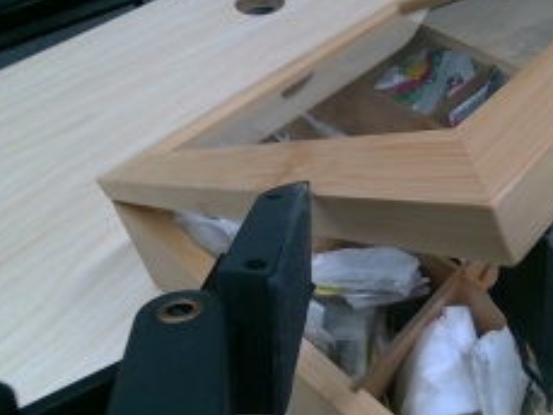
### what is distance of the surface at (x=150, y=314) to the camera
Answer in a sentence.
The surface at (x=150, y=314) is at a depth of 7.3 centimetres.

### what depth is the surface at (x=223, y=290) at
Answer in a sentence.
Measured from the camera, the surface at (x=223, y=290) is 7.7 centimetres away.

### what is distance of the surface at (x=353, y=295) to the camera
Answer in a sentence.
In camera coordinates, the surface at (x=353, y=295) has a depth of 21.7 centimetres.

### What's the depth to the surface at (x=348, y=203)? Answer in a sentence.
The camera is separated from the surface at (x=348, y=203) by 10.4 centimetres.

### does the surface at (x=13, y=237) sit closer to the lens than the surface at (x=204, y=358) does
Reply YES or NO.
NO

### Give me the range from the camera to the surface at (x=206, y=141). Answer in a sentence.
Seen from the camera, the surface at (x=206, y=141) lies at a depth of 28.6 centimetres.

